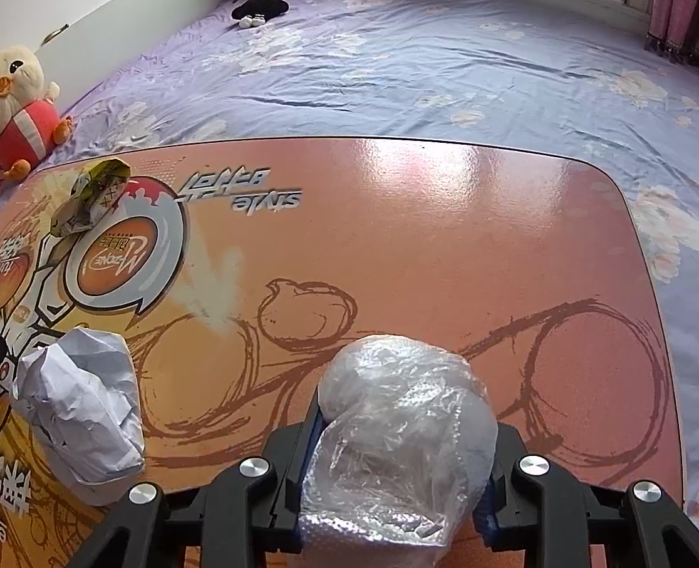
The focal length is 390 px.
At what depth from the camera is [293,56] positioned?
0.947 metres

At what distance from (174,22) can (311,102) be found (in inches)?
44.59

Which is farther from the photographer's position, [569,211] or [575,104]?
[575,104]

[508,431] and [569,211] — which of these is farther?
[569,211]

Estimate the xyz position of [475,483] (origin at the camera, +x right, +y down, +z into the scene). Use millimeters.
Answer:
(26, 42, 70)

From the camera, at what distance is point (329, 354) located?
14.3 cm

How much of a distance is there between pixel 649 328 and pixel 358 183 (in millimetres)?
161

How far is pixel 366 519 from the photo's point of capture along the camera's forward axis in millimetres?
66

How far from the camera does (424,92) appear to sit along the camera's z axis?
0.740 m

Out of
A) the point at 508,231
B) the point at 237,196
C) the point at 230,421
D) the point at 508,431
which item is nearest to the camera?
the point at 508,431

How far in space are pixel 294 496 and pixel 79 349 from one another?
104 millimetres

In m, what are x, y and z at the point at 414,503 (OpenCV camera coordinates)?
(0.012, 0.044, 0.067)

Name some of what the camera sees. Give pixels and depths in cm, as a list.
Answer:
- purple flowered sheet [460, 72]: 78.9 cm
- table [460, 211]: 18.0 cm
- paper ball [84, 411]: 9.9 cm

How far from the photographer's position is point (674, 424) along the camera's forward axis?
0.100 metres

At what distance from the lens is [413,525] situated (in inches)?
2.54

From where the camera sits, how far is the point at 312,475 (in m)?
0.077

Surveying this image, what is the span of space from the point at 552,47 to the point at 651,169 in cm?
57.7

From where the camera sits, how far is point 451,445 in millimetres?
71
